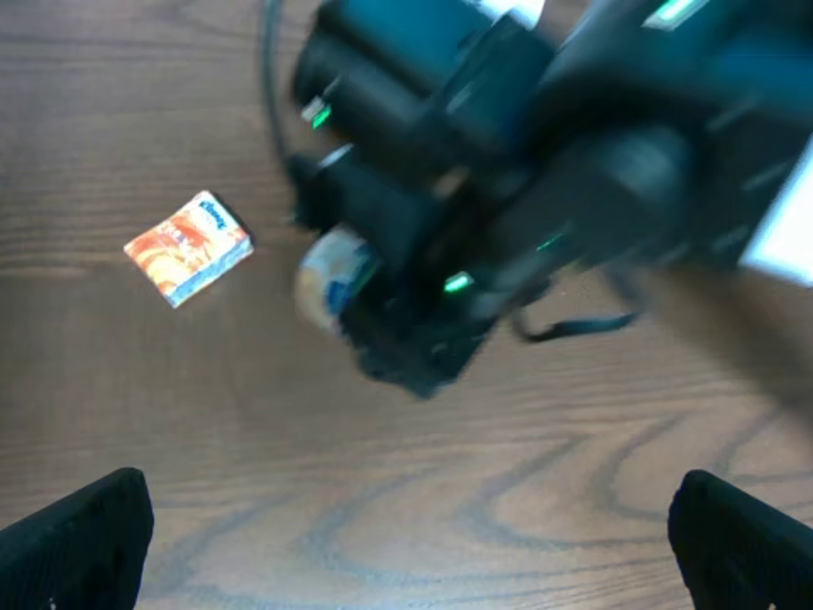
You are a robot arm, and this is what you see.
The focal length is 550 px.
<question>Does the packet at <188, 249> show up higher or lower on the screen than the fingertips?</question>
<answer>higher</answer>
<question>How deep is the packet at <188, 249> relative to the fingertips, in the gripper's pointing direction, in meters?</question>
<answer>0.294 meters</answer>
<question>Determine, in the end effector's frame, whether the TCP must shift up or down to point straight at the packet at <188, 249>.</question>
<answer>down</answer>
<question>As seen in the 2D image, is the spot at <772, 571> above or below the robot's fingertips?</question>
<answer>below</answer>
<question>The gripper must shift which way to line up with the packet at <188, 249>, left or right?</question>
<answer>left</answer>
